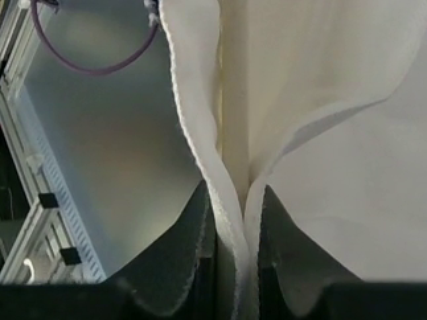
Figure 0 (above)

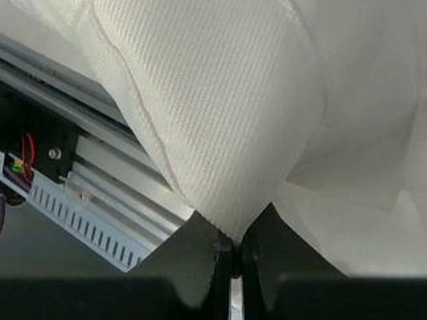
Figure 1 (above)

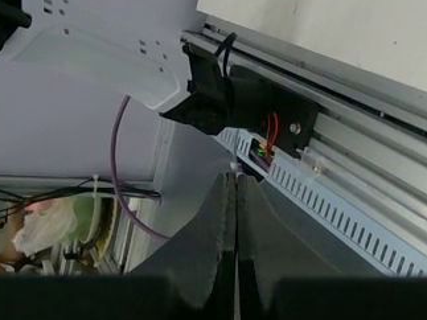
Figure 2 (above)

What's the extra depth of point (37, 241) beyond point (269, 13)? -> 48.1 centimetres
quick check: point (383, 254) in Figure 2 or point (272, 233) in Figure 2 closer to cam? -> point (272, 233) in Figure 2
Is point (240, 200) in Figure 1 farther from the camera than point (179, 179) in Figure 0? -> no
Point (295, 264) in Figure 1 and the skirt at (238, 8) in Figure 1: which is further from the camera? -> the skirt at (238, 8) in Figure 1
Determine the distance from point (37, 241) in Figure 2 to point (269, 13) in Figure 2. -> 75.5 centimetres
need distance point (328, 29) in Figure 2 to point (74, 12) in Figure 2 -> 27.5 centimetres
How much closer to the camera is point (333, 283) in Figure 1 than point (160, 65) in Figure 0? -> 60.8 centimetres
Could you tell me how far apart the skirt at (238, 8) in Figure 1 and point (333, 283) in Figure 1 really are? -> 8.1 centimetres
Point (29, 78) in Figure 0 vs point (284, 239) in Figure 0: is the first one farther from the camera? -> yes
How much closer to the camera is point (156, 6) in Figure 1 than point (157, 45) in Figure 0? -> 54.5 centimetres
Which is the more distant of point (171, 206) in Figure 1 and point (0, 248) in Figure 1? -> point (0, 248) in Figure 1
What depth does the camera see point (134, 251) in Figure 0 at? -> 68.6 centimetres
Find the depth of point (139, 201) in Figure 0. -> 67.8 centimetres
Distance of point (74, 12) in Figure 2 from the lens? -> 45.7 centimetres
